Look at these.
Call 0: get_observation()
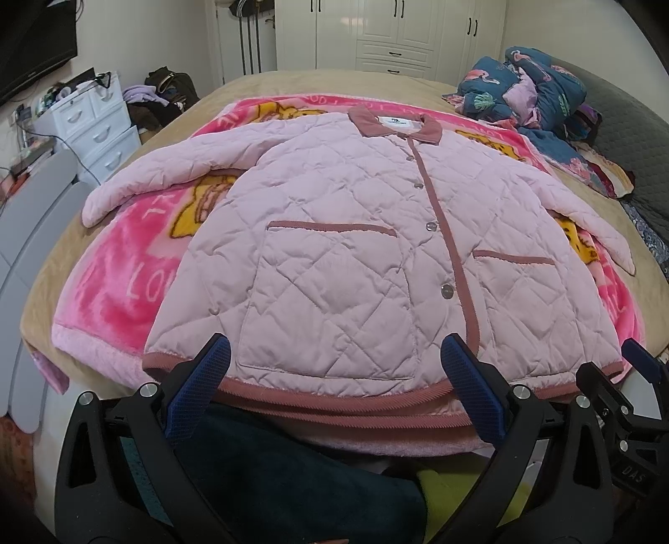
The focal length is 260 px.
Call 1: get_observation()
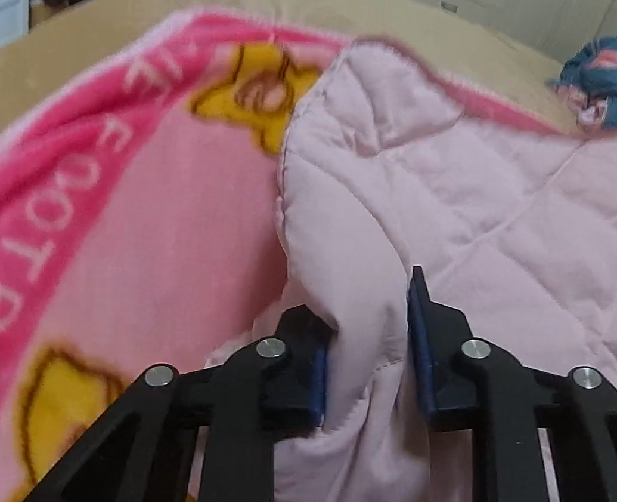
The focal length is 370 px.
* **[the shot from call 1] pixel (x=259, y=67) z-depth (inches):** 14.6
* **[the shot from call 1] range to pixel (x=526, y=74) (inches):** 33.2
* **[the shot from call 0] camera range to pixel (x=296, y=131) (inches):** 18.7
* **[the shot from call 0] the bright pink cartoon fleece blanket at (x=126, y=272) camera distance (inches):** 10.4
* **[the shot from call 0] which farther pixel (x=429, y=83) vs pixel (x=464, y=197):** pixel (x=429, y=83)
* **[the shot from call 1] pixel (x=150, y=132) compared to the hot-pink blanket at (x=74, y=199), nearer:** hot-pink blanket at (x=74, y=199)
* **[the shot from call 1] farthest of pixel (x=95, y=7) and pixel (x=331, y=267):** pixel (x=95, y=7)
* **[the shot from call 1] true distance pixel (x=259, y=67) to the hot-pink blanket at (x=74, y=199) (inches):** 9.9
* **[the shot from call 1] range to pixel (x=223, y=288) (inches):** 8.5
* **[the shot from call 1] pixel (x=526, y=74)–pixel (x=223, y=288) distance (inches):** 41.8
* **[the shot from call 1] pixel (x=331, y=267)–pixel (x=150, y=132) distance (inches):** 9.9
